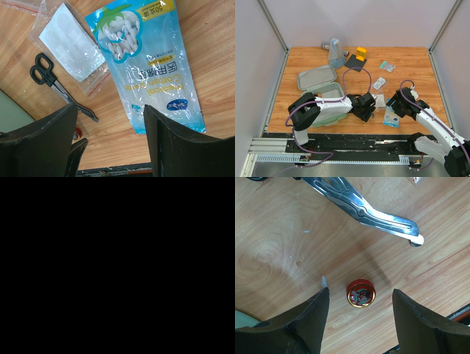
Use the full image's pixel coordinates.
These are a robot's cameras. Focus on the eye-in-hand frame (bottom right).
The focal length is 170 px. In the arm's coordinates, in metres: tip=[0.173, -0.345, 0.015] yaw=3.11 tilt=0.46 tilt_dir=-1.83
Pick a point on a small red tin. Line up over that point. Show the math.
Small red tin: pixel (361, 294)
Going straight down, the gripper lands at: (360, 292)
Gap right in the picture ≈ 0.000 m
Gap up in the picture ≈ 0.001 m
Picture right, in the arm's axes = (cos(yaw), sin(yaw)) = (cos(3.11), sin(3.11)) = (-1.000, 0.032)
Picture up, in the arm's axes = (-sin(yaw), cos(yaw)) = (-0.032, -1.000)
Move = gap right × picture right + gap up × picture up = 0.000 × (-1.000, 0.032) + 0.001 × (-0.032, -1.000) = (0.000, -0.001) m
New position = tip + move = (0.173, -0.345) + (0.000, -0.001) = (0.173, -0.346) m
Distance to move = √(0.000² + (-0.001)²) = 0.001 m
Lined up before moving (within 0.02 m)? 0.001 < 0.02, so yes
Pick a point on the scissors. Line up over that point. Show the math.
Scissors: pixel (365, 209)
Going straight down, the gripper lands at: (360, 292)
Gap right in the picture ≈ 0.003 m
Gap up in the picture ≈ 0.068 m
Picture right, in the arm's axes = (cos(yaw), sin(yaw)) = (cos(3.11), sin(3.11)) = (-1.000, 0.032)
Picture up, in the arm's axes = (-sin(yaw), cos(yaw)) = (-0.032, -1.000)
Move = gap right × picture right + gap up × picture up = 0.003 × (-1.000, 0.032) + 0.068 × (-0.032, -1.000) = (-0.005, -0.068) m
New position = tip + move = (0.173, -0.345) + (-0.005, -0.068) = (0.168, -0.413) m
Distance to move = √((-0.005)² + (-0.068)²) = 0.068 m
Lined up before moving (within 0.02 m)? 0.068 ≥ 0.02, so no
